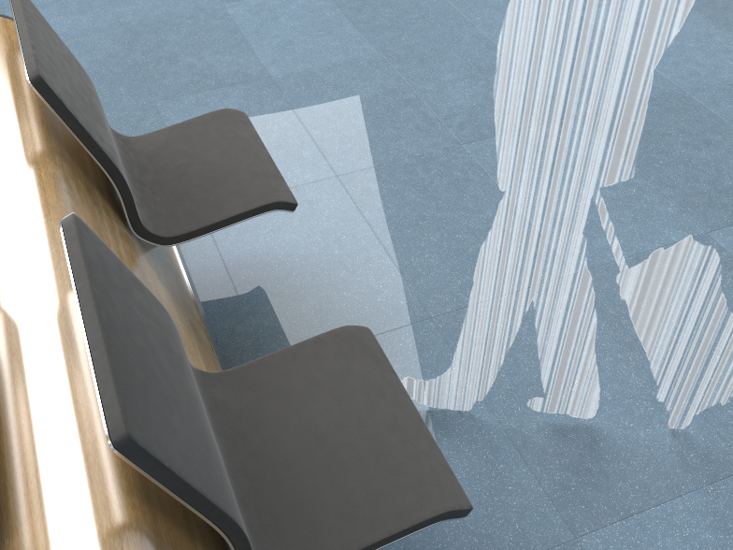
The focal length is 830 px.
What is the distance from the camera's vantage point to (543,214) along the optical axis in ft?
5.63

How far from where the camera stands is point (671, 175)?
2927 millimetres

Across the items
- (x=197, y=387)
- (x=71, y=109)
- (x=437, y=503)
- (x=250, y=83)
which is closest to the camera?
(x=437, y=503)

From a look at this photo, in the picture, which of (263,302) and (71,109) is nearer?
(71,109)

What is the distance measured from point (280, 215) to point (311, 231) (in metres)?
0.14

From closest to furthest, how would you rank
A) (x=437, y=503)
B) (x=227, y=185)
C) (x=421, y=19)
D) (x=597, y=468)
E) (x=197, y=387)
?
(x=437, y=503)
(x=197, y=387)
(x=597, y=468)
(x=227, y=185)
(x=421, y=19)

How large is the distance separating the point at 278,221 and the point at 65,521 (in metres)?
1.74

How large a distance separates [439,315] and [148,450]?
144 cm

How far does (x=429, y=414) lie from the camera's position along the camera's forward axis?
2175 mm

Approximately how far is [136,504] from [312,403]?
60cm

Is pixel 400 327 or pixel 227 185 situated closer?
pixel 227 185

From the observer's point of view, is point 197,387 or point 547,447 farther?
point 547,447

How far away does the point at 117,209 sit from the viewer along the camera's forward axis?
79.8 inches

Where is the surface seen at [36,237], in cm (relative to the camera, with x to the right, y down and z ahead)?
(-60, -7, 148)

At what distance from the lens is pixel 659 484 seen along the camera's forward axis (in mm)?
2037

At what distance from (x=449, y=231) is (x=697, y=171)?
3.11 ft

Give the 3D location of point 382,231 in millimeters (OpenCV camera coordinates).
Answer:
(53, -142, 2697)

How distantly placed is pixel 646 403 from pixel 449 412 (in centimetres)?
52

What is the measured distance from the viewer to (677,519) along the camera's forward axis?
6.47ft

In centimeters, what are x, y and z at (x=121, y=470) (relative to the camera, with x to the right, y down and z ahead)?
(-34, 27, 116)

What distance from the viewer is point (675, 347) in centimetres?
195

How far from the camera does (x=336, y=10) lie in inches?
151

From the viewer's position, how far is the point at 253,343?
2.34m
